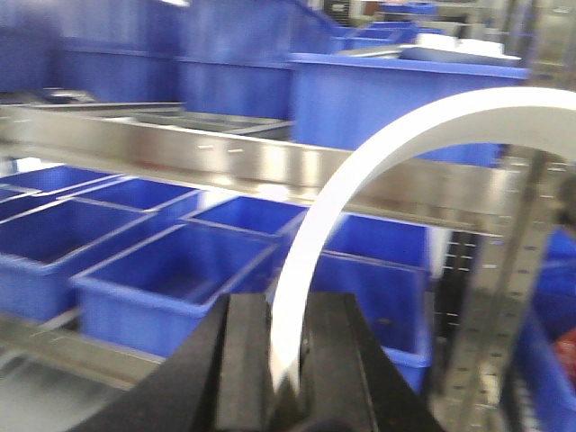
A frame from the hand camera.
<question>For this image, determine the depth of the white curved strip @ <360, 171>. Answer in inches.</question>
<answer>About 4.5 in.</answer>
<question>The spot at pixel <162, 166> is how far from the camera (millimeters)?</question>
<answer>About 844 mm.</answer>
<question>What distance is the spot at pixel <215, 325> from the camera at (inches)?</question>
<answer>About 3.8 in.</answer>
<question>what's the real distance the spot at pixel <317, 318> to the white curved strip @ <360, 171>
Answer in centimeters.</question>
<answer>About 4.0 cm.</answer>
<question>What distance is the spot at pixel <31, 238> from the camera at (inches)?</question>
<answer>About 43.9 in.</answer>
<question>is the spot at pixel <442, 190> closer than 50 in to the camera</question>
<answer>Yes.</answer>
